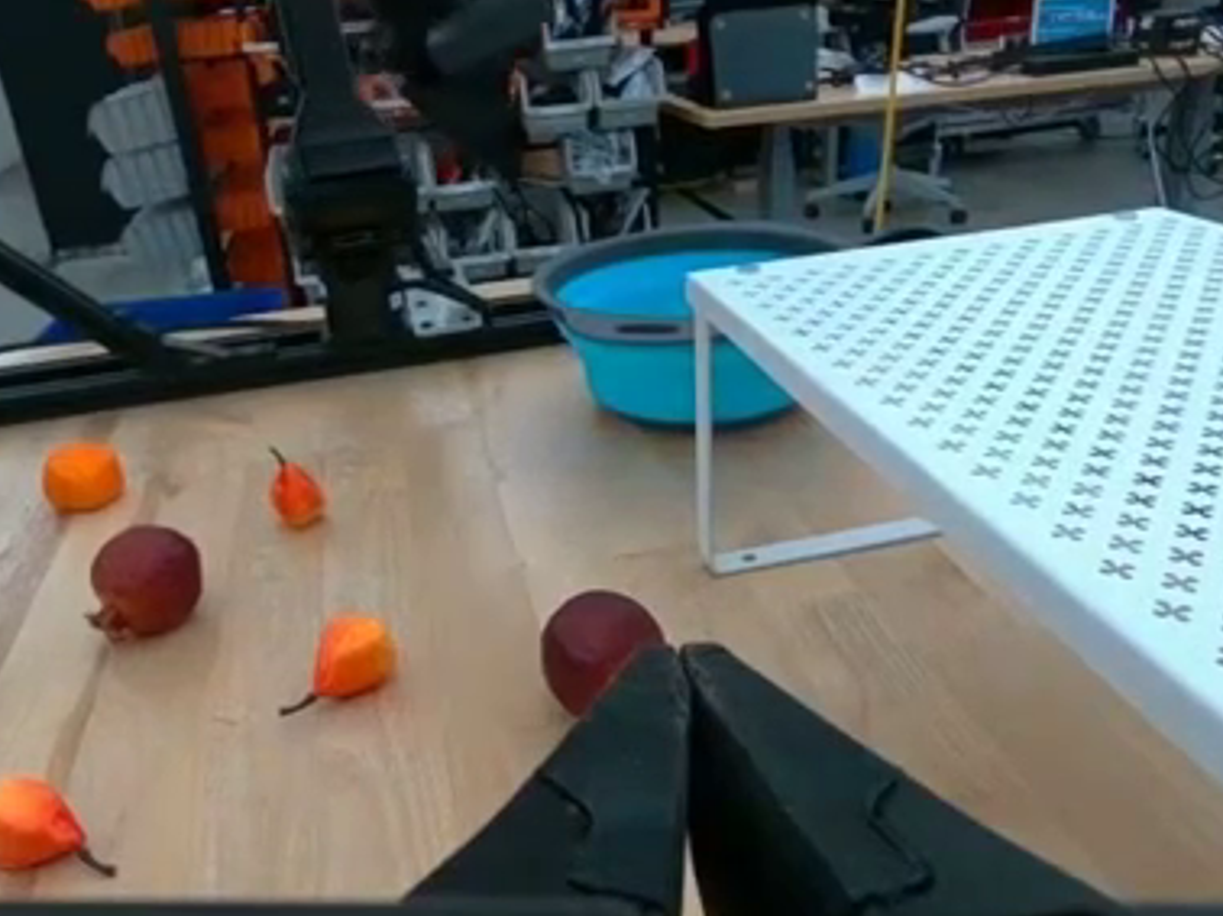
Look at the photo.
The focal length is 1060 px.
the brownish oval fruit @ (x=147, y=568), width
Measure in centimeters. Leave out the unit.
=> 4.6
